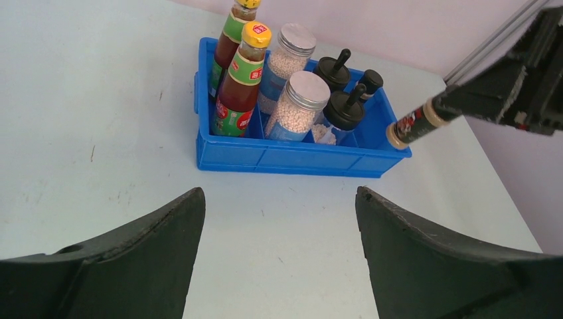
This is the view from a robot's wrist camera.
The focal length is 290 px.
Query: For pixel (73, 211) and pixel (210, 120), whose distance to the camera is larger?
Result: pixel (210, 120)
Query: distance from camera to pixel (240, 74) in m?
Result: 0.342m
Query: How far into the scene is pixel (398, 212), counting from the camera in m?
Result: 0.105m
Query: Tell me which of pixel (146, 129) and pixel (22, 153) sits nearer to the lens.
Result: pixel (22, 153)
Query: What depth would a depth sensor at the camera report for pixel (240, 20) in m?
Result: 0.366m
